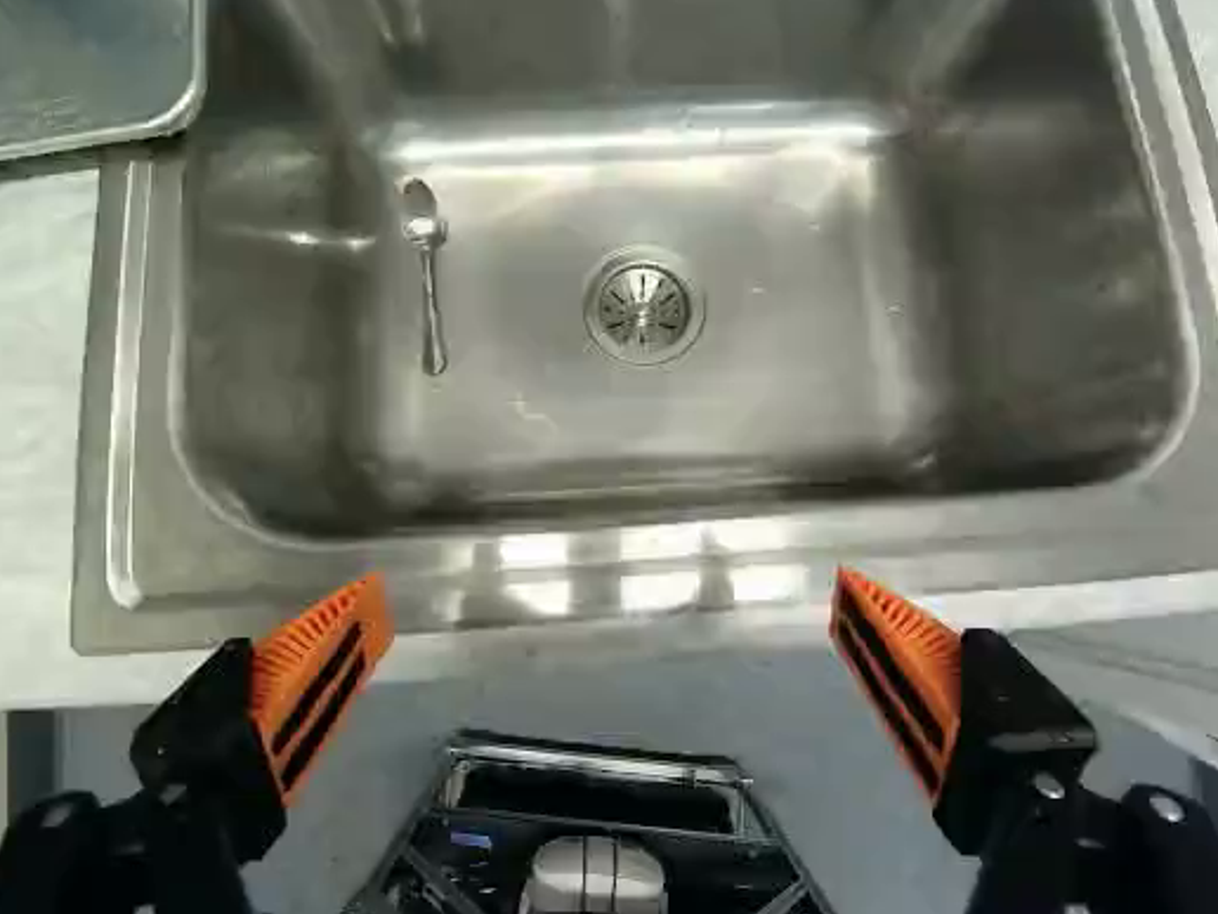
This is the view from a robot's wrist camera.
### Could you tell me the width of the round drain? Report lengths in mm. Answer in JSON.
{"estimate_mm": 108}

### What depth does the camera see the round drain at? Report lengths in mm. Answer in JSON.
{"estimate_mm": 524}

